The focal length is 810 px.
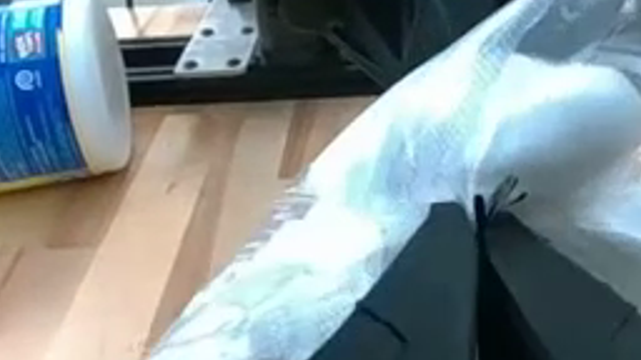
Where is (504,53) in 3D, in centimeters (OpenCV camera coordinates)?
(2.6, -1.8, 11.1)

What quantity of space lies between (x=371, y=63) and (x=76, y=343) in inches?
10.77

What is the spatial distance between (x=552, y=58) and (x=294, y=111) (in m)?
0.44

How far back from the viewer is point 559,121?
0.10 metres

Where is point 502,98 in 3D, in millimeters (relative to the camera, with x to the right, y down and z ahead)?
(24, -11, 107)

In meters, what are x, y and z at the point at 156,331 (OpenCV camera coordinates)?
(-0.075, 0.069, 0.392)

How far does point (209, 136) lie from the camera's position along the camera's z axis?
52.9cm

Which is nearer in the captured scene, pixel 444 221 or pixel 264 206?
pixel 444 221

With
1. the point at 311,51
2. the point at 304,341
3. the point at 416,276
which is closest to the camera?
the point at 416,276

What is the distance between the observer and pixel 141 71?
0.57 metres

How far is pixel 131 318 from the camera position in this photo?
0.40 metres

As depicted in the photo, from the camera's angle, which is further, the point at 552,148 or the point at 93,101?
the point at 93,101

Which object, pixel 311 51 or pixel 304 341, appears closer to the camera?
pixel 304 341

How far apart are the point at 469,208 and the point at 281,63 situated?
1.510 feet

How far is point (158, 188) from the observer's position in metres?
0.49

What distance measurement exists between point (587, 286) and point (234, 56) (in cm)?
50.5

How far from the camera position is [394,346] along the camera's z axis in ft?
0.23

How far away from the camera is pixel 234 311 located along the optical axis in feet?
0.37

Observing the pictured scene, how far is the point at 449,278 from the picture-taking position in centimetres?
8.3

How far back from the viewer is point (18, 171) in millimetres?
462

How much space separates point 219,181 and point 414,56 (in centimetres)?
36.0

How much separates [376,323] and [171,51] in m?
0.54

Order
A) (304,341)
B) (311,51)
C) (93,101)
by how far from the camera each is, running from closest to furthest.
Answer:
(304,341), (93,101), (311,51)
